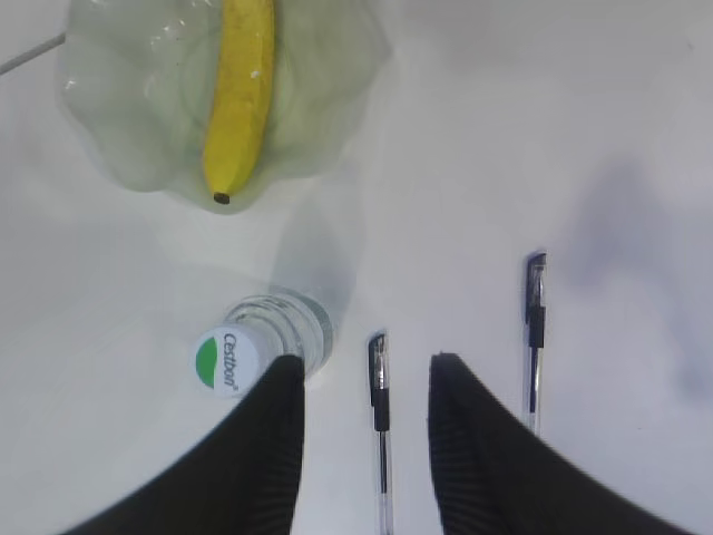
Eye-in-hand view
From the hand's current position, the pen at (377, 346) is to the right.
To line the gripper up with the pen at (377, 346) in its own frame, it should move 0.010 m right and 0.136 m down.
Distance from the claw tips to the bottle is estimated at 0.148 m.
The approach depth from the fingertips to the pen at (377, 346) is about 0.246 m.
